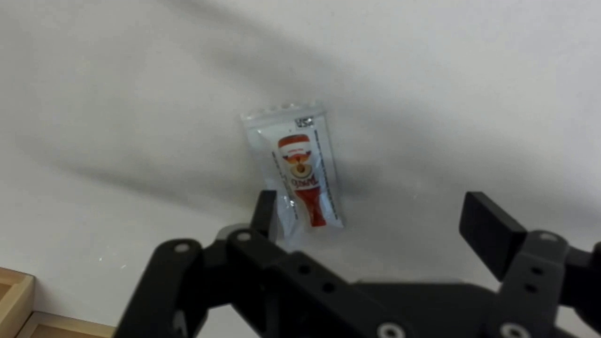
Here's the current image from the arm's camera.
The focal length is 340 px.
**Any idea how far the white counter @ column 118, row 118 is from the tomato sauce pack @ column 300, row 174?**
Around 3.6 inches

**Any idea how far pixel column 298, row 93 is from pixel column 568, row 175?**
Around 6.2 inches

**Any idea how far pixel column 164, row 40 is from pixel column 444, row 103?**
Around 5.0 inches

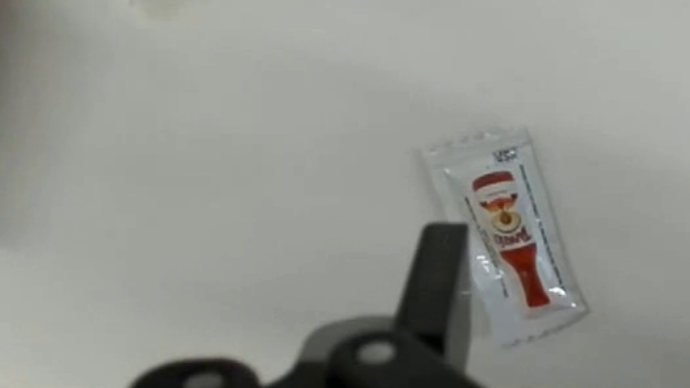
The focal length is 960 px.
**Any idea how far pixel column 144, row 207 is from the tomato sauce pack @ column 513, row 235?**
Around 5.3 inches

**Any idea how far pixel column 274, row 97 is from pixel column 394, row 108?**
Around 1.6 inches

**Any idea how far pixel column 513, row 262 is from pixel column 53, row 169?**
Around 6.7 inches

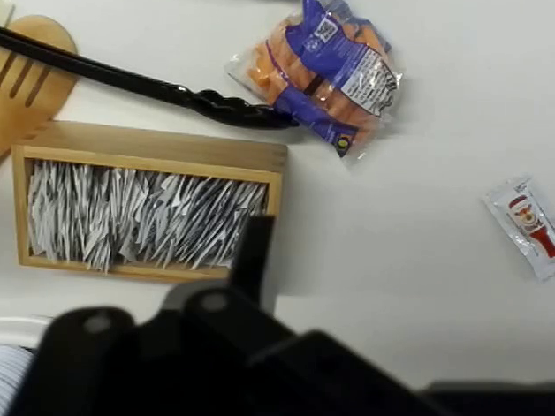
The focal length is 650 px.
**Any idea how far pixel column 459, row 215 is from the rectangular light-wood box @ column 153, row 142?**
Around 9.3 inches

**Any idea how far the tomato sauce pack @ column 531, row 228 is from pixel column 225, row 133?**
Around 9.7 inches

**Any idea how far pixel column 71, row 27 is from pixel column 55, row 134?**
Around 3.0 inches

